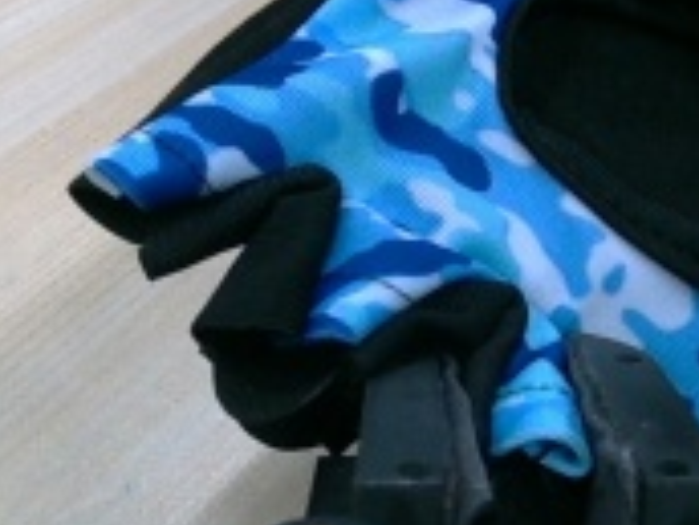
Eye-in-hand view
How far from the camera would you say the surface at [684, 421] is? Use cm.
Its depth is about 7.4 centimeters.
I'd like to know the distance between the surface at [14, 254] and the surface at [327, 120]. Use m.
Approximately 0.114 meters.
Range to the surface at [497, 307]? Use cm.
Somewhere near 8.7 centimeters.
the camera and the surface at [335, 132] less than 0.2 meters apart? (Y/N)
Y.
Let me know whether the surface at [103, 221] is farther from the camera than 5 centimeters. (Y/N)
Y.
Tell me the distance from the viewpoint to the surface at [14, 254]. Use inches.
Looks like 7.3 inches.
